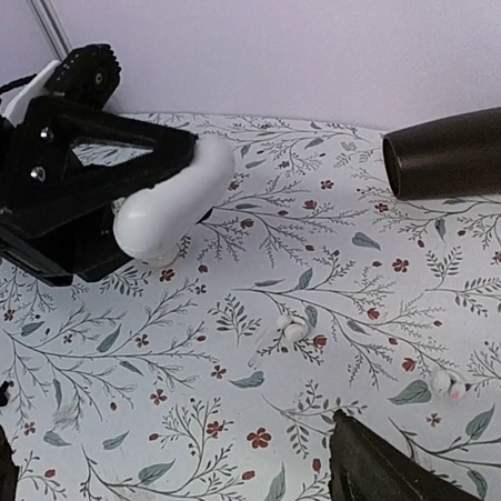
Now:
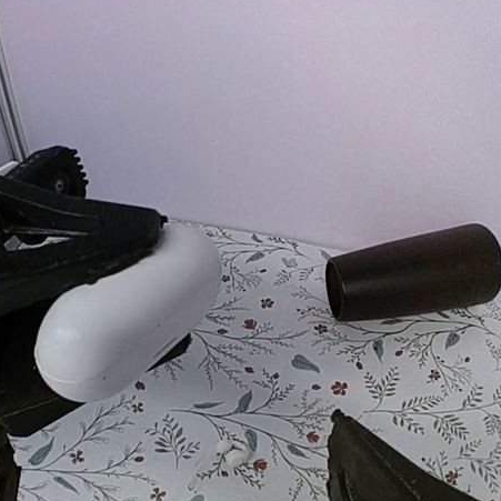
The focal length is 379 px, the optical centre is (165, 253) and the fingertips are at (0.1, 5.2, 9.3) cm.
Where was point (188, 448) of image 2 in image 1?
[249, 325]
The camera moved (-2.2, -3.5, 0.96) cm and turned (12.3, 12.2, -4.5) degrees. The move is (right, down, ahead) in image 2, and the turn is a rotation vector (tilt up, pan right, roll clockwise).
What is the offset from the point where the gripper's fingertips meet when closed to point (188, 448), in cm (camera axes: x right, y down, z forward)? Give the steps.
Same point in image 1: (249, 325)
Lens distortion: too large to triangulate
Depth ≈ 30.0 cm
Right of the camera ≈ 2.0 cm
Down from the camera ≈ 16.9 cm
Offset = (right, down, depth) - fingertips = (2.0, 16.9, 30.0) - (0.1, 5.2, 9.3) = (1.9, 11.7, 20.7) cm
Between the fingers? no
